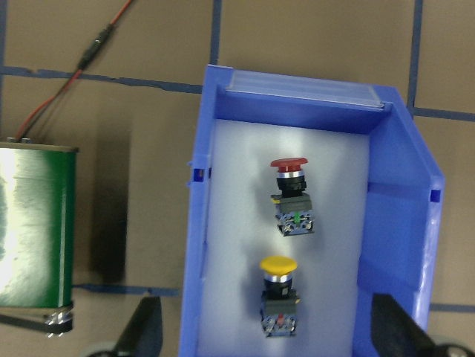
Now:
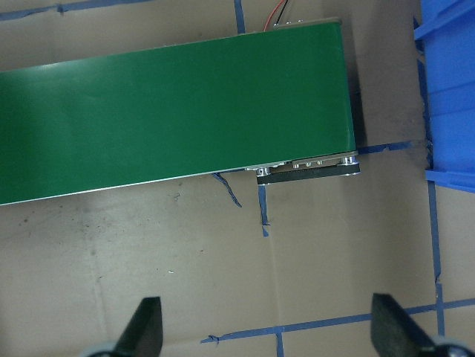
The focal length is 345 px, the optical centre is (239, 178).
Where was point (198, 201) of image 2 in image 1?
out of view
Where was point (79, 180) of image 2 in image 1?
out of view
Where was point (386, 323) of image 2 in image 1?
on the gripper
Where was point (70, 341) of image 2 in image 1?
out of view
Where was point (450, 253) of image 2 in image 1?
out of view
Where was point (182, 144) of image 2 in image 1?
out of view
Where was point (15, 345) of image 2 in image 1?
out of view
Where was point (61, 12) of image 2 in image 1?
out of view
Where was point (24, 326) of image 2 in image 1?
out of view
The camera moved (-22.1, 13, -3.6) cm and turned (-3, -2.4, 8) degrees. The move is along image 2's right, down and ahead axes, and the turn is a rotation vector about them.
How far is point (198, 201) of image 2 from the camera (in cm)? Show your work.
In image 1: out of view, so can't triangulate
Estimated depth ≈ 48.0 cm
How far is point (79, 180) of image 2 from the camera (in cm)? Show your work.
In image 1: out of view, so can't triangulate
Estimated depth ≈ 40.2 cm
